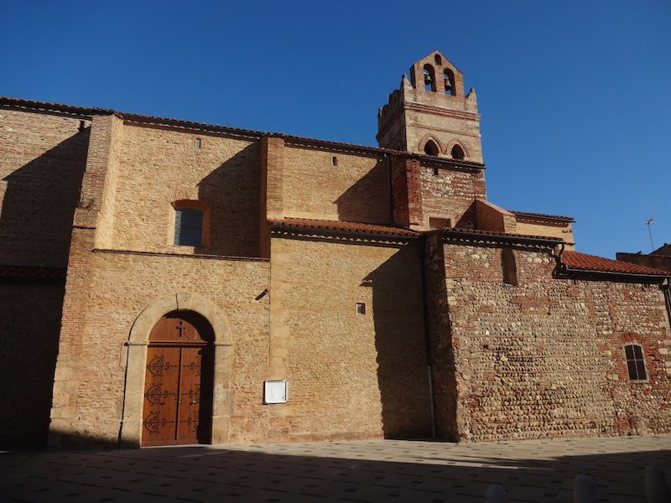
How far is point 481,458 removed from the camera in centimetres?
923

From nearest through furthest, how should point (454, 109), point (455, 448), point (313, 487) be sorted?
point (313, 487) < point (455, 448) < point (454, 109)

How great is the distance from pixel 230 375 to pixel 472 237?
7.80 metres

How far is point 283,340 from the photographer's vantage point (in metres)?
11.8

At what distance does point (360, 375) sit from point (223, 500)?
21.0 ft

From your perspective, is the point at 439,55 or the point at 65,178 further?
the point at 439,55

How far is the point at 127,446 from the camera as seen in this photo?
10.1 meters

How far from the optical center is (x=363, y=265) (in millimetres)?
13195

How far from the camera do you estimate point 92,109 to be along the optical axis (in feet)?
45.9

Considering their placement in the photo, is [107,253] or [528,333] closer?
[107,253]

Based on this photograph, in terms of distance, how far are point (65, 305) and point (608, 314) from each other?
15264mm

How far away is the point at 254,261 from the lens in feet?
39.7

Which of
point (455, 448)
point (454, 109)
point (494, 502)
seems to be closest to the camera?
point (494, 502)

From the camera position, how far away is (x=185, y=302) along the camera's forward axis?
446 inches

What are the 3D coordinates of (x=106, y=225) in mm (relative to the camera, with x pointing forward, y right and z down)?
(12547, -6362, -733)

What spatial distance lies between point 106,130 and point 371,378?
10.1m

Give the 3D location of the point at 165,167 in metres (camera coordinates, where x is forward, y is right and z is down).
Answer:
(14.59, -5.48, -2.72)

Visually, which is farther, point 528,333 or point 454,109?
point 454,109

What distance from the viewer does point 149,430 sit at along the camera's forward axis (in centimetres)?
1055

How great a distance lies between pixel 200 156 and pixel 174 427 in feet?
28.1

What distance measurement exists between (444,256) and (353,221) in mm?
4288

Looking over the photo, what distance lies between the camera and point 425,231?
14125 millimetres

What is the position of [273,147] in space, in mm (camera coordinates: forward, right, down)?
(14695, -2030, -3392)
